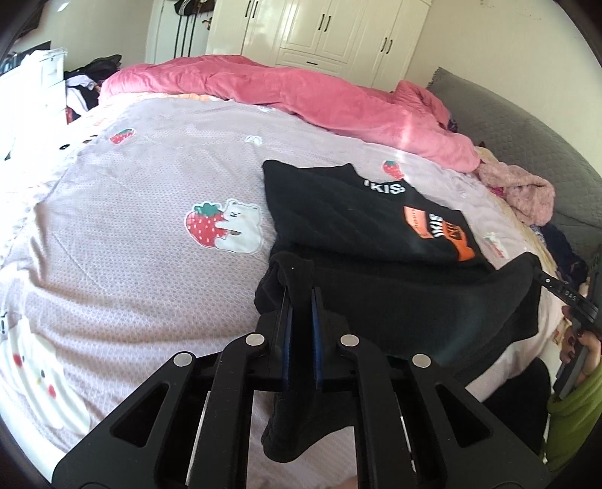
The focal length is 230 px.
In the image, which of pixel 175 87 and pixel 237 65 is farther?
pixel 237 65

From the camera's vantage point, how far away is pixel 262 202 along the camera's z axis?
301 mm

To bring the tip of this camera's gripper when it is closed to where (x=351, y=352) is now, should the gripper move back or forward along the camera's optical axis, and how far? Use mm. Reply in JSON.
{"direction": "back", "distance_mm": 60}

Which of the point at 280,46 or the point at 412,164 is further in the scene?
the point at 280,46

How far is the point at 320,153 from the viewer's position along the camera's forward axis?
44.1cm

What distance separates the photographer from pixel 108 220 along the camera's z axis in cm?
20.3

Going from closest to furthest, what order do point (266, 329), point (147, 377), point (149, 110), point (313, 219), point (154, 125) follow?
point (266, 329) → point (147, 377) → point (313, 219) → point (154, 125) → point (149, 110)

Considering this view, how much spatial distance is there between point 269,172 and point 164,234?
0.16 metres

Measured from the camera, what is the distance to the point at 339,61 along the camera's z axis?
2.08 meters

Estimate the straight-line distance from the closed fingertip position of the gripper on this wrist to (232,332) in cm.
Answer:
7.6

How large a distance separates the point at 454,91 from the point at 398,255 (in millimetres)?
2114

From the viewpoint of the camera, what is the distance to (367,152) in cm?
51.0

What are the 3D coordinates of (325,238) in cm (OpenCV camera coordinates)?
(2.6, -0.1, 25.0)

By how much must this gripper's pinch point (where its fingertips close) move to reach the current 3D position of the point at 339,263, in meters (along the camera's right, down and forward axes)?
(0.042, -0.009, 0.114)

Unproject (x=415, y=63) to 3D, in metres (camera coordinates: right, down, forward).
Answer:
(1.469, -2.262, 2.059)

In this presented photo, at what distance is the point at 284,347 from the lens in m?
0.08

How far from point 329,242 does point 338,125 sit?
16.61 inches

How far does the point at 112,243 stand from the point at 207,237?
0.11 meters

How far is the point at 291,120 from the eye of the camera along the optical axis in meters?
0.53

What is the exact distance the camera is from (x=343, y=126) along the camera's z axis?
1.776 feet

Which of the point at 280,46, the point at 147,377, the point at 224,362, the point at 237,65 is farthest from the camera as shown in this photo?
the point at 280,46

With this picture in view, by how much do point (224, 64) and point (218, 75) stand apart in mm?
218

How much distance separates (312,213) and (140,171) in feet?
0.84

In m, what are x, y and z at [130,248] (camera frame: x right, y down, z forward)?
(-0.175, 0.009, 0.190)

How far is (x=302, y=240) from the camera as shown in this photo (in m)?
0.24

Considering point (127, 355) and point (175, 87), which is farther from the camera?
point (175, 87)

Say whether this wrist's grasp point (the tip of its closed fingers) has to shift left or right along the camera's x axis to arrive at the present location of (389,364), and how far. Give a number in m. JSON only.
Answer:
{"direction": "right", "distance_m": 0.031}
